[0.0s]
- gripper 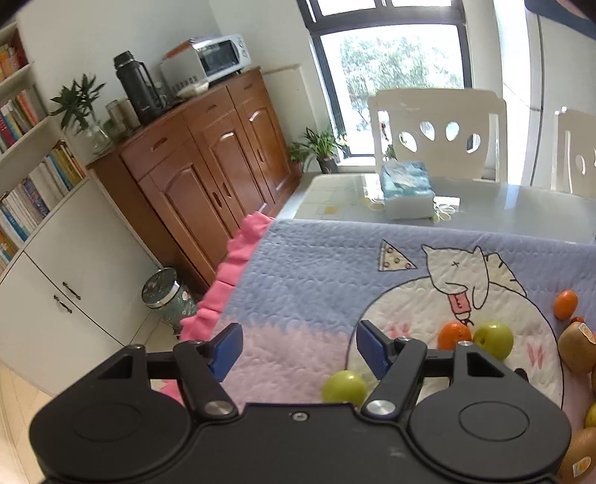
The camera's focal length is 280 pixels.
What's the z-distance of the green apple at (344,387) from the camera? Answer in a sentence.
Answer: The camera is 253 millimeters from the green apple at (344,387).
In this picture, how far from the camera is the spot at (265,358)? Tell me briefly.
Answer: Close to 333 millimeters.
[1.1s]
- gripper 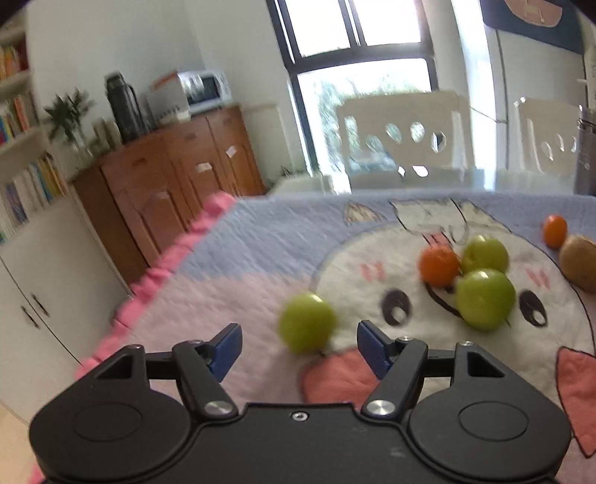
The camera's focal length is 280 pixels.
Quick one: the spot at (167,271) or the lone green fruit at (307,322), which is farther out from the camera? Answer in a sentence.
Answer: The spot at (167,271) is the farther one.
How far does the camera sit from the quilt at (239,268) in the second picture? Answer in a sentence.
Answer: It's about 326 millimeters away.
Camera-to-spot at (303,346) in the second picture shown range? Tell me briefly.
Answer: About 204 millimeters from the camera.
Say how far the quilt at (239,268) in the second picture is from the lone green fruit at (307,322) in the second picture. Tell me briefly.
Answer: roughly 150 millimeters
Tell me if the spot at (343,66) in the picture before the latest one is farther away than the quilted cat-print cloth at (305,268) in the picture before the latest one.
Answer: Yes.
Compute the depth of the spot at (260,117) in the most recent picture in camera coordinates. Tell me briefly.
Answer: Close to 1835 millimeters.
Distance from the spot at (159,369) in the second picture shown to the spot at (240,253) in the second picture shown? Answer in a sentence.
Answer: I'd say 270 millimeters.
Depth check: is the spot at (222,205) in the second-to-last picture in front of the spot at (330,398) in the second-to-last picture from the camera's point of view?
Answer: No.
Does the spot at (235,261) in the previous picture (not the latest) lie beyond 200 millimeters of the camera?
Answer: Yes.
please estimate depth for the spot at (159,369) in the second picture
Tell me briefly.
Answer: 87 millimeters from the camera.
